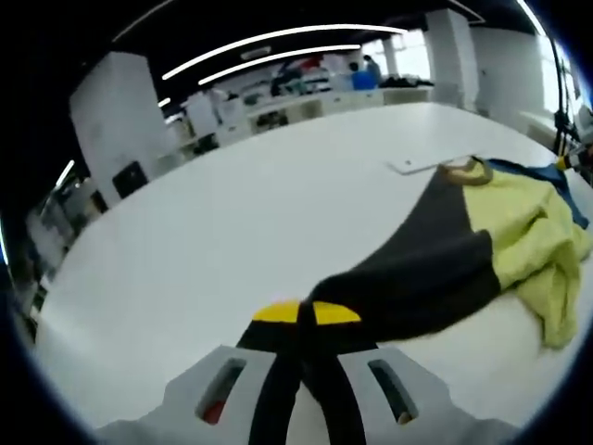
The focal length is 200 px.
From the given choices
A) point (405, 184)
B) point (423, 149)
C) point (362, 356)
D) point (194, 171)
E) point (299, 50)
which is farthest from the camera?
point (299, 50)

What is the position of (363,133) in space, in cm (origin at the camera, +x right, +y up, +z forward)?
(15.4, 21.9, 46.5)

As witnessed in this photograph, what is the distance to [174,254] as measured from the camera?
247 millimetres

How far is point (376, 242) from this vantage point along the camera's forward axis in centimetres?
18.5

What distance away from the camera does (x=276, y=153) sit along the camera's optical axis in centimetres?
48.0

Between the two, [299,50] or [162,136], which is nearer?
[162,136]

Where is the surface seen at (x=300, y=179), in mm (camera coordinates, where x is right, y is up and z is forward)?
(-6, 65, 329)

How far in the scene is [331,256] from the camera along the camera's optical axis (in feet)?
0.612

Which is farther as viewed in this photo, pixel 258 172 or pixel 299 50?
pixel 299 50

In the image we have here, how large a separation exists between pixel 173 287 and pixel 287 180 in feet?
0.815

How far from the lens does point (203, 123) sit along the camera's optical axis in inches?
66.78

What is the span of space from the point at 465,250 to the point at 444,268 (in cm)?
3.3

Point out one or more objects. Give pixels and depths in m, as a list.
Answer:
- garment (435, 260): 0.135 m

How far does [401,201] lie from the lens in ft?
0.735

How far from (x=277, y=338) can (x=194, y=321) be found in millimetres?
138

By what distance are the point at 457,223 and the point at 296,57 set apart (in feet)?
21.104

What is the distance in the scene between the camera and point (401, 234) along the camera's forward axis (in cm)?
18.2

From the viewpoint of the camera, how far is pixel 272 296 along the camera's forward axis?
16.5cm
